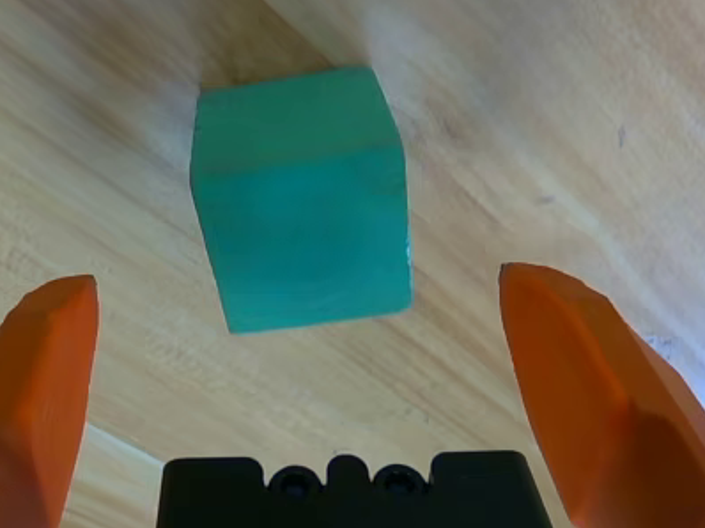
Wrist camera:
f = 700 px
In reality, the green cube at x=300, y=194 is 4.0 centimeters wide.
